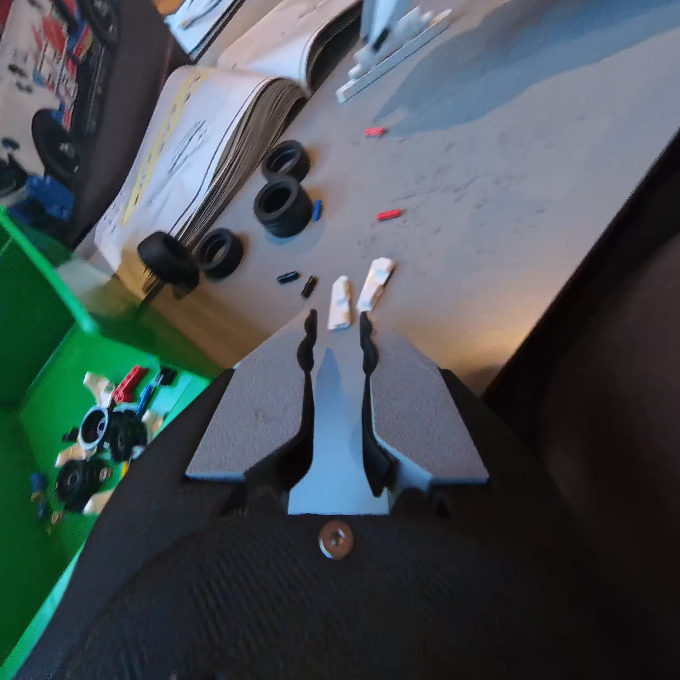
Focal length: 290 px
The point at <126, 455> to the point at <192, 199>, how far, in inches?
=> The point at <192, 199> lies at a distance from the point at <126, 455> of about 8.8 inches.
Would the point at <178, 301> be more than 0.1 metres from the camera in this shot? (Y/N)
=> Y
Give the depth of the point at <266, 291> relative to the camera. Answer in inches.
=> In this image, the depth of the point at <266, 291> is roughly 8.7 inches.
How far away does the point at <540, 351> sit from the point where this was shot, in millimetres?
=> From the viewpoint of this photo, the point at <540, 351> is 142 millimetres away.
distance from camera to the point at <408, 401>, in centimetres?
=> Measured from the camera, the point at <408, 401> is 8.3 centimetres away.
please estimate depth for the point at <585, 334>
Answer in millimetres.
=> The point at <585, 334> sits 135 millimetres from the camera.
